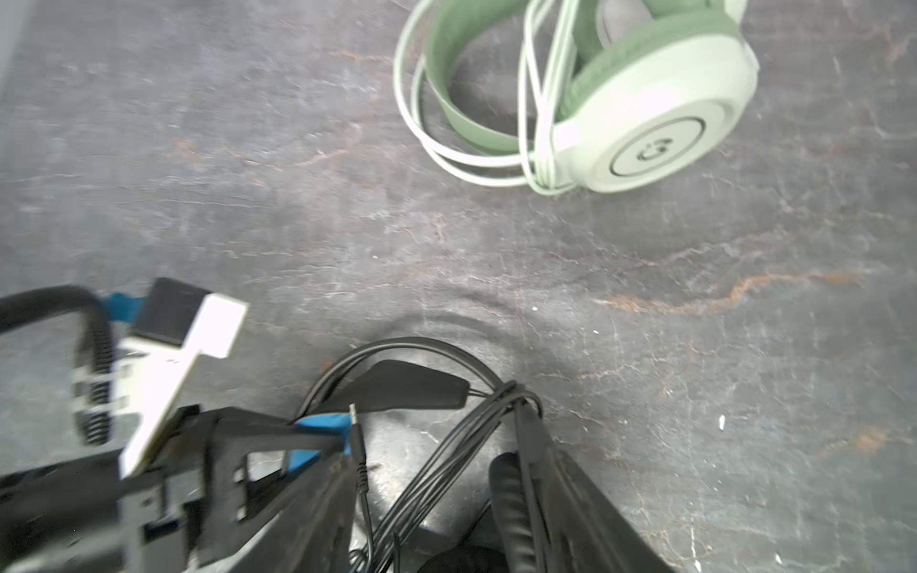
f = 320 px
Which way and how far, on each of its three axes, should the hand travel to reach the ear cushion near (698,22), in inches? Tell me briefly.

Should be 5 inches to the right, 5 inches up and 5 inches forward.

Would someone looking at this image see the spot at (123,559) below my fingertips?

Yes.

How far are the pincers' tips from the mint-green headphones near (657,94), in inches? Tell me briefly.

About 7 inches.

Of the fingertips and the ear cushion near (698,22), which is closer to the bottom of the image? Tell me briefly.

The fingertips are closer to the bottom edge than the ear cushion near (698,22).

